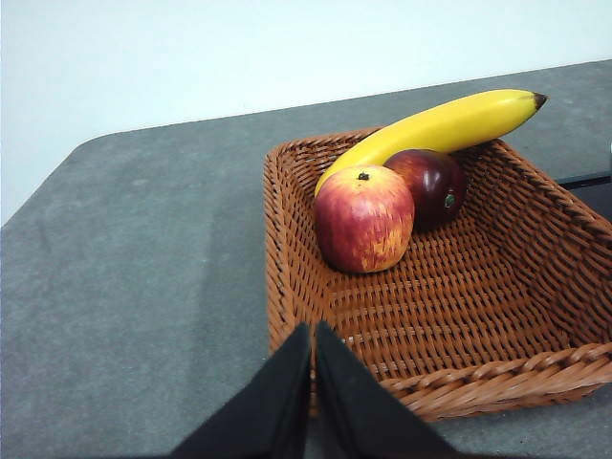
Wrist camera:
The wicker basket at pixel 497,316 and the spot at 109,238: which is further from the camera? spot at 109,238
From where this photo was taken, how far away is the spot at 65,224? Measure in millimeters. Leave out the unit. 444
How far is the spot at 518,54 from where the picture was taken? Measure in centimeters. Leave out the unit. 68.8
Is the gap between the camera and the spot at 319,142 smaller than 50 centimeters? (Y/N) Y
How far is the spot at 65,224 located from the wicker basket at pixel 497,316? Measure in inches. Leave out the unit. 16.1
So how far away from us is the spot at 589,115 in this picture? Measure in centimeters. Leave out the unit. 53.1
